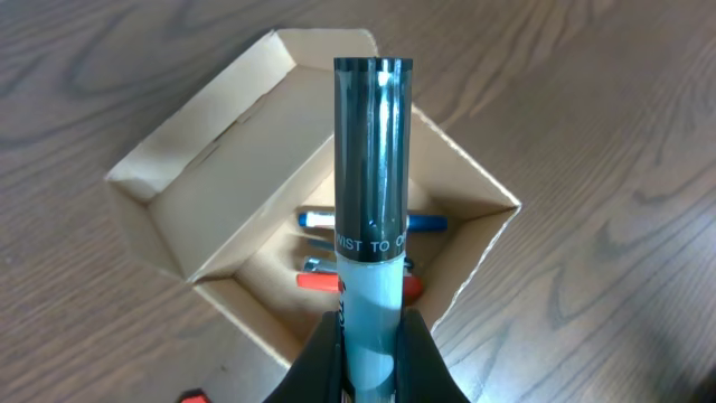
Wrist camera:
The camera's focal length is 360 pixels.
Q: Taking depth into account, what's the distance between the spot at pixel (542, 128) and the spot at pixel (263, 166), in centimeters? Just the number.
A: 30
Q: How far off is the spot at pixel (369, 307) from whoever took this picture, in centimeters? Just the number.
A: 8
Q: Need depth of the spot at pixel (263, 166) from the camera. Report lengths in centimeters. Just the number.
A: 26
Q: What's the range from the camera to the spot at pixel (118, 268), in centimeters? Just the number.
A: 31
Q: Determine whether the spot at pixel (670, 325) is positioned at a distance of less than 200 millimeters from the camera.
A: No.
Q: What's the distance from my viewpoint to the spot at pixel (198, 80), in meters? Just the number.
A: 0.35
